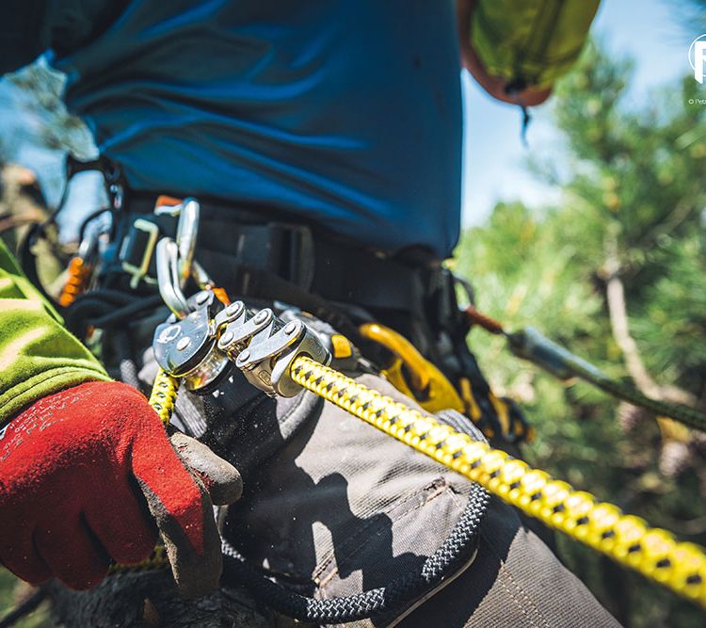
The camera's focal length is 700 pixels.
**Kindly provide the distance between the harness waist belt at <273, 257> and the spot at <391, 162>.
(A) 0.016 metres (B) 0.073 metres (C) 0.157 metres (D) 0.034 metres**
C

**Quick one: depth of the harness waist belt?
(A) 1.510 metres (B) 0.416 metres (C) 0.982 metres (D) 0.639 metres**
D

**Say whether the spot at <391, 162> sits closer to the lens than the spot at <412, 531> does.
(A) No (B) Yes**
A

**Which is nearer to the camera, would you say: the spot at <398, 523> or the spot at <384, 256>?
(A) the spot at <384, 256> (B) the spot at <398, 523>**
B

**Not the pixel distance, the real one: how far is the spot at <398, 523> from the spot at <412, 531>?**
0.011 metres

